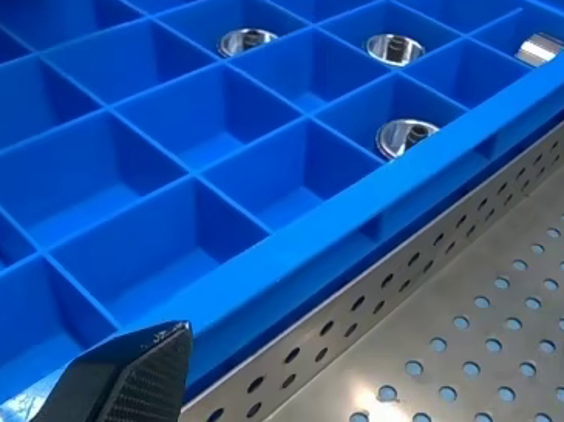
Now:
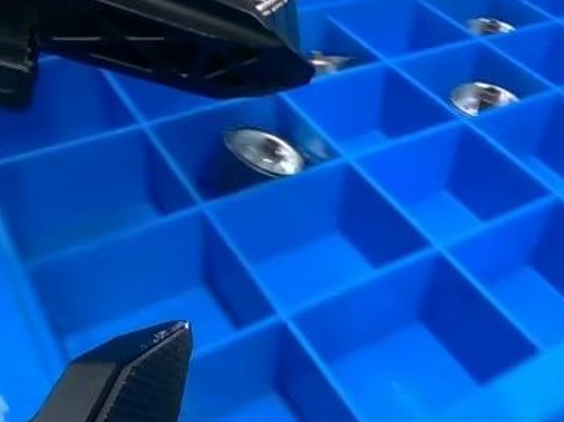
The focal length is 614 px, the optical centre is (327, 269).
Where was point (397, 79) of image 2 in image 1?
[161, 32]
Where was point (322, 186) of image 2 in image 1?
[85, 136]
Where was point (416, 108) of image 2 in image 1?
[180, 56]
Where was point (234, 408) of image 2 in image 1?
[17, 352]
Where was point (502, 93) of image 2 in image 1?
[266, 35]
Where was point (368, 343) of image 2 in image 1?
[150, 275]
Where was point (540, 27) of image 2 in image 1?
out of view
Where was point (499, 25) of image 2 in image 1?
out of view
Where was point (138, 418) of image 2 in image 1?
on the gripper
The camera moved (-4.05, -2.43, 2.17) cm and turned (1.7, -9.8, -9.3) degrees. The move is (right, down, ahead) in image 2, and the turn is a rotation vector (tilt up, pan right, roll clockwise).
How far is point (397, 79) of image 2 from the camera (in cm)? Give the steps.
In image 1: (161, 32)
Lens distortion: small
Without the rotation = (161, 32) rotated by (-1.7, 9.8, 9.3) degrees = (308, 44)
Parallax in x = 308 - 397 = -89 px
Pixels from centre = 308 - 327 = -19 px
Depth = (focal length * move right - pixels from centre * move ahead) / parallax = (614 * (-4.05) - (-19) * 2.17) / (-89) = (-2486.7 - (-41.23)) / (-89) = -2445.47 / (-89) = 27.5 cm
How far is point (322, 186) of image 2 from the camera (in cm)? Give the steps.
In image 1: (85, 136)
Lens distortion: small
Without the rotation = (85, 136) rotated by (-1.7, 9.8, 9.3) degrees = (222, 134)
Parallax in x = 222 - 322 = -100 px
Pixels from centre = 222 - 327 = -105 px
Depth = (focal length * move right - pixels from centre * move ahead) / parallax = (614 * (-4.05) - (-105) * 2.17) / (-100) = (-2486.7 - (-227.85)) / (-100) = -2258.85 / (-100) = 22.6 cm
